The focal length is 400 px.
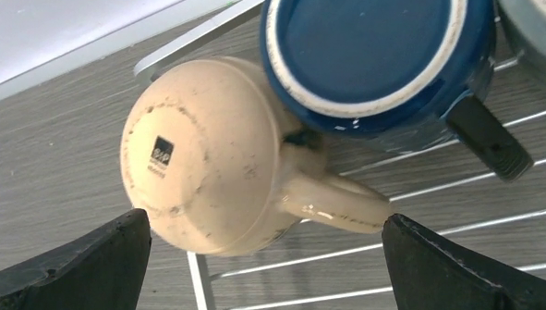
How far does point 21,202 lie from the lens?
0.461 meters

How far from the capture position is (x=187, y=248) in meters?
0.186

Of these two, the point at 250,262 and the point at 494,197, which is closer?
the point at 494,197

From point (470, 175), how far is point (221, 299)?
0.680ft

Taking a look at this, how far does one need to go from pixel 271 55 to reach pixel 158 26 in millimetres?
254

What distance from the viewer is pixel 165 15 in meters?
0.367

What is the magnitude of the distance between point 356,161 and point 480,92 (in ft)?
0.397

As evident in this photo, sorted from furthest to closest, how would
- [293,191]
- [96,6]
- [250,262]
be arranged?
[96,6] → [250,262] → [293,191]

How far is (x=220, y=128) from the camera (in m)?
0.164

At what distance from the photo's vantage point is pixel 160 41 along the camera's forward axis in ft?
1.210

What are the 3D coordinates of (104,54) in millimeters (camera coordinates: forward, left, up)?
(403, 169, 101)

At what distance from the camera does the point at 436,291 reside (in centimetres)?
10.0

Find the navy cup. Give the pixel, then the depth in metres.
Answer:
(376, 30), 0.138 metres

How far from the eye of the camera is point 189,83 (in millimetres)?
173

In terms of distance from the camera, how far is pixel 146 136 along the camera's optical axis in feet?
0.582

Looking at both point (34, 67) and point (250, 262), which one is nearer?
point (250, 262)

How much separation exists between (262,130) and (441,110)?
69mm

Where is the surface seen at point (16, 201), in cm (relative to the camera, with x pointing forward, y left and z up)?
(46.7, 30.4, -5.5)
